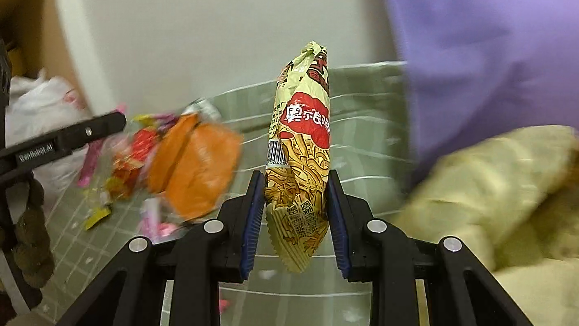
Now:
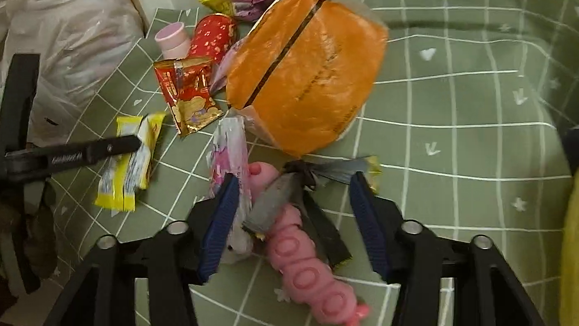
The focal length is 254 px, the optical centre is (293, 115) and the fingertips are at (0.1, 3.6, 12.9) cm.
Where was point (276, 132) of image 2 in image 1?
[178, 206]
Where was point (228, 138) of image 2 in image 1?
[150, 211]
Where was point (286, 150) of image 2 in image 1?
[184, 216]
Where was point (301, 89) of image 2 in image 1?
[189, 180]
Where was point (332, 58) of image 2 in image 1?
[205, 159]
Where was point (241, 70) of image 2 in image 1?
[156, 169]
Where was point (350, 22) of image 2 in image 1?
[215, 136]
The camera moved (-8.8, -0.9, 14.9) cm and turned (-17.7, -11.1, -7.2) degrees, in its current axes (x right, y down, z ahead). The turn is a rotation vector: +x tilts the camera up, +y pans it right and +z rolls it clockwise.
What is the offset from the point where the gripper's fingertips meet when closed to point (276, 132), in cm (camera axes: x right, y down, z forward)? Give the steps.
Same point in image 1: (178, 206)
Lens distortion: too large to triangulate
Estimated depth ≈ 19.9 cm
Right of the camera = (x - centre x) × depth / focal length = (276 - 293) × 19.9 / 254 = -1.3 cm
Down from the camera = (y - centre y) × depth / focal length = (132 - 115) × 19.9 / 254 = 1.3 cm
From the fingertips = (right, down, depth) - fingertips = (-1.3, 1.3, 19.9) - (0.1, 3.6, 12.9) = (-1.4, -2.3, 7.0) cm
Would the fingertips close on that exact spot? no
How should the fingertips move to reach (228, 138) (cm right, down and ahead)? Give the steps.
Same point in image 1: (150, 211)
Lens distortion: too large to triangulate
Estimated depth ≈ 18.3 cm
Right of the camera ≈ -4.8 cm
Down from the camera ≈ 1.8 cm
From the fingertips = (right, down, depth) - fingertips = (-4.8, 1.8, 18.3) - (0.1, 3.6, 12.9) = (-4.9, -1.8, 5.4) cm
Would the fingertips close on that exact spot? no
